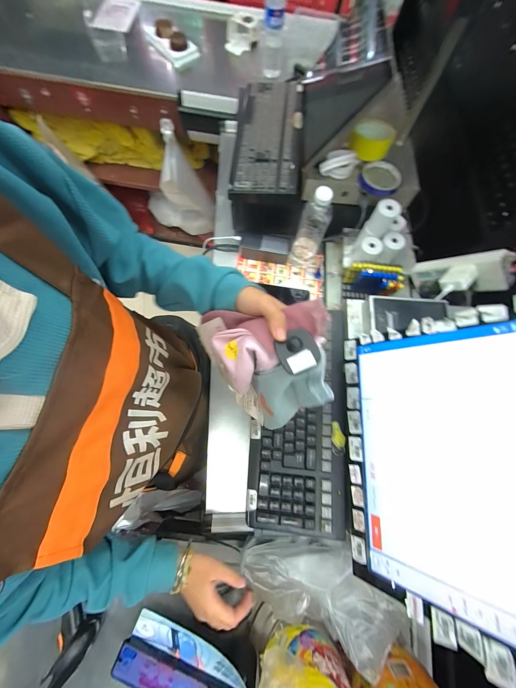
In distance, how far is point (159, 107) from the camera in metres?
0.914

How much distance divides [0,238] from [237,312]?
201 mm

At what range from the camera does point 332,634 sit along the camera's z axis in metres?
0.429

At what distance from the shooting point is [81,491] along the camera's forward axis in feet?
0.729

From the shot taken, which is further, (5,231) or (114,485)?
(114,485)

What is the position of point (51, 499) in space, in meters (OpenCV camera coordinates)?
(-0.174, 0.131, 0.202)

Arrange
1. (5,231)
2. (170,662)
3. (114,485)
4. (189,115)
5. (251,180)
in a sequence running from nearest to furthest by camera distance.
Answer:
(5,231) → (114,485) → (170,662) → (251,180) → (189,115)

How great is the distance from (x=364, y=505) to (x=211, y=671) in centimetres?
38.6

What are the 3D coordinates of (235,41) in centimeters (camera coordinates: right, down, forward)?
(-9.0, -120.7, 95.7)

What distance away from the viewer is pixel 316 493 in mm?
395

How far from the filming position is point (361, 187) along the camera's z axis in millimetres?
526

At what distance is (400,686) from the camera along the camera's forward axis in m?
0.355

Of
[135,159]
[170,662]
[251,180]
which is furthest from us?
[135,159]

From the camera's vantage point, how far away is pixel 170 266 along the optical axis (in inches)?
12.62

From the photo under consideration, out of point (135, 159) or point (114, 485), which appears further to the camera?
point (135, 159)

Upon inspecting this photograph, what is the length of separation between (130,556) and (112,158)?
174.8 cm

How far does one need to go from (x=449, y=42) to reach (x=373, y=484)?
677 millimetres

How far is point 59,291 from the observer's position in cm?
20.5

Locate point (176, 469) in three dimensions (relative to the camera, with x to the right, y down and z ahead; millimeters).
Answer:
(-158, 245, 466)

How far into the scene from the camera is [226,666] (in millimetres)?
386

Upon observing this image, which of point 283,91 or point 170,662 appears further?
point 283,91

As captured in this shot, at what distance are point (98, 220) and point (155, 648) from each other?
64.9cm

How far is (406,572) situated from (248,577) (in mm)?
239
